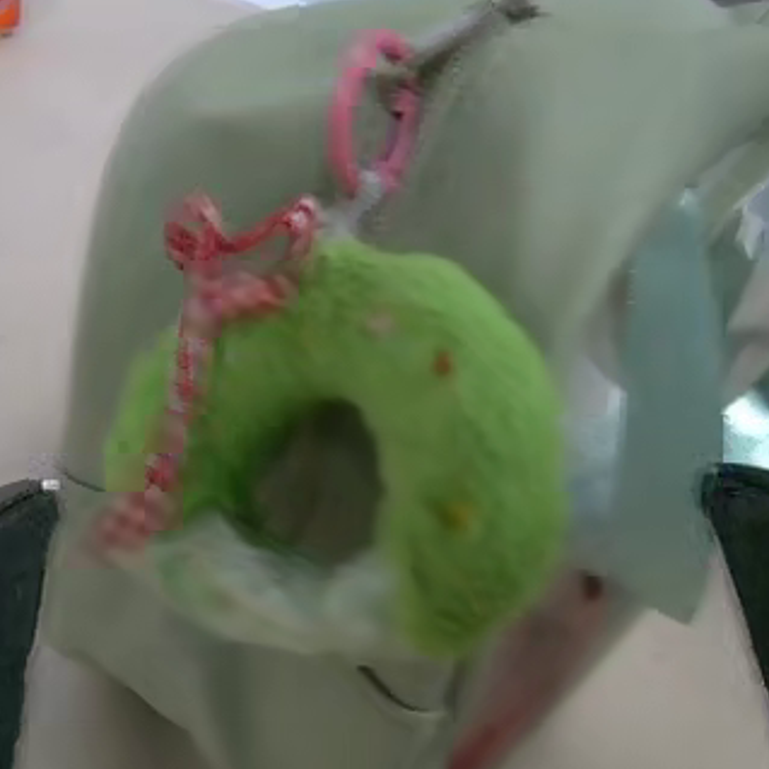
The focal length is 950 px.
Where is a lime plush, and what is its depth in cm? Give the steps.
Position in the image: (391, 333)
Opposite edges: (220, 338), (563, 525)
Size in the image = √((563 - 220)² + (525 - 338)²) = 391 px
Actual size ≈ 4.6 cm
Distance from the camera = focal length × actual size / size in the image = 950 × 4.6 / 391 = 11.2 cm
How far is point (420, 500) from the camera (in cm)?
10.4
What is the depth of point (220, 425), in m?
0.12
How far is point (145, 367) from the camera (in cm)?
12.6
